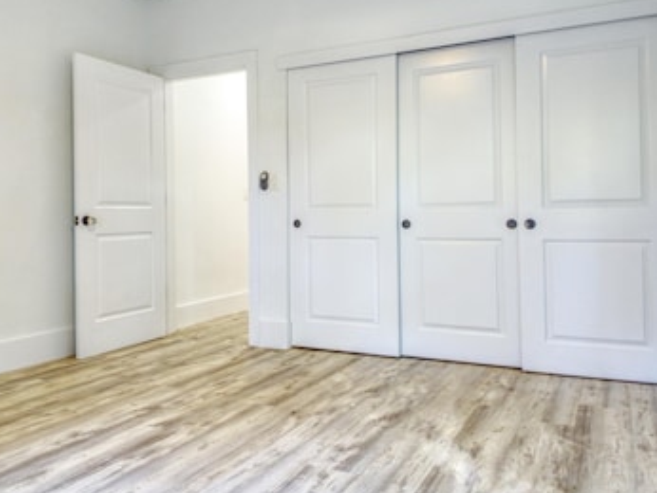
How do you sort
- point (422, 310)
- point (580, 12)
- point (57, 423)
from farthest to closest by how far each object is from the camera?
point (422, 310) > point (580, 12) > point (57, 423)

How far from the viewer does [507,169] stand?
3444mm

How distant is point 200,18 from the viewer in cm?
429

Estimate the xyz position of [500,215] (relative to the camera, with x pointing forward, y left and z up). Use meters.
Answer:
(3.49, -1.02, 0.20)

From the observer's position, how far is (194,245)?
501cm

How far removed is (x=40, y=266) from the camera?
380 cm

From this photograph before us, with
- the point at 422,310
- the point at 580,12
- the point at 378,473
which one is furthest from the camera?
the point at 422,310

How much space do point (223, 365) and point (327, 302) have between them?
807 mm

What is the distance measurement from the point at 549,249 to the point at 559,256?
0.07 meters

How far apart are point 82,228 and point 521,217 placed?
276 centimetres

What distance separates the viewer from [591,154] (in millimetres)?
3220

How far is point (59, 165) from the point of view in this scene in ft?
12.7

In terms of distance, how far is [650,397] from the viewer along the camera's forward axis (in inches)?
117

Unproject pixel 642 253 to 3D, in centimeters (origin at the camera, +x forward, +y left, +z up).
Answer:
(315, -168, -3)

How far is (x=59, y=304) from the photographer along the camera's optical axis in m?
3.92

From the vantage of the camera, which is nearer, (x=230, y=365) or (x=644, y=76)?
(x=644, y=76)

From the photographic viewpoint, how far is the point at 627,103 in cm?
313

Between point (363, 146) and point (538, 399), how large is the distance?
72.6 inches

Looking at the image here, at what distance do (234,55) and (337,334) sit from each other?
6.90ft

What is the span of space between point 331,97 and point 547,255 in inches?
67.3

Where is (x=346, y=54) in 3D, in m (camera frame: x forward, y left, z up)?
(3.80, -0.12, 1.28)

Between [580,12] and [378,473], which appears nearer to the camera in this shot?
[378,473]

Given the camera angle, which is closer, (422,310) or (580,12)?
(580,12)
